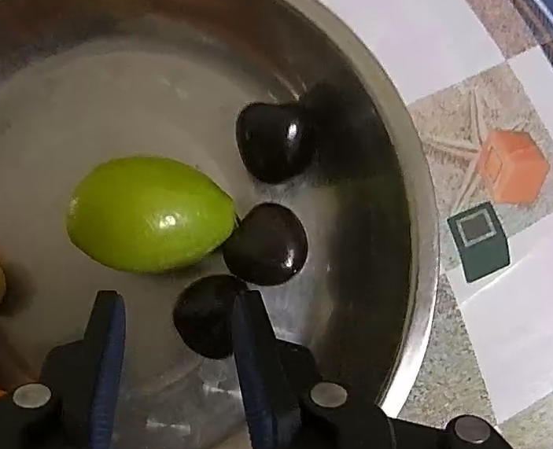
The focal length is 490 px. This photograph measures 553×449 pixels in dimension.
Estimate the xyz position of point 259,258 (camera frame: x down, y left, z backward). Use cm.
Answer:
(1.1, 0.5, -15.2)

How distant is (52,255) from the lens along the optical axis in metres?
0.175

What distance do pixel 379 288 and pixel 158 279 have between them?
0.258 ft

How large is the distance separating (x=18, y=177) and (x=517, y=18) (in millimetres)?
228

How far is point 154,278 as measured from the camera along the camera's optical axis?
172 millimetres

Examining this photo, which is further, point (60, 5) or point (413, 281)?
point (60, 5)

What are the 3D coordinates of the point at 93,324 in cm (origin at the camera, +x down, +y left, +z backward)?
(2.3, 4.0, -10.1)

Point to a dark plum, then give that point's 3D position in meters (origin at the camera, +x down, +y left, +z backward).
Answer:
(207, 314), at (0.029, 0.021, -0.149)

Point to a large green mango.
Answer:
(147,222)

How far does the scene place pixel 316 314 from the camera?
0.541 ft

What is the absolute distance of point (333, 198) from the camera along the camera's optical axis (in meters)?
0.167

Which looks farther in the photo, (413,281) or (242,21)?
(242,21)

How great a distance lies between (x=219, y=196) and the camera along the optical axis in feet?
0.495

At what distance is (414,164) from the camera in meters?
0.140

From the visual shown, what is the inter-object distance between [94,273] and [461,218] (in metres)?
0.138

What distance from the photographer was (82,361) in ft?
0.290

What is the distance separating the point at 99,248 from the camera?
0.471ft

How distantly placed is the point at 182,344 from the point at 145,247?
4.4cm

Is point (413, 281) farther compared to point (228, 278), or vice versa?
point (228, 278)
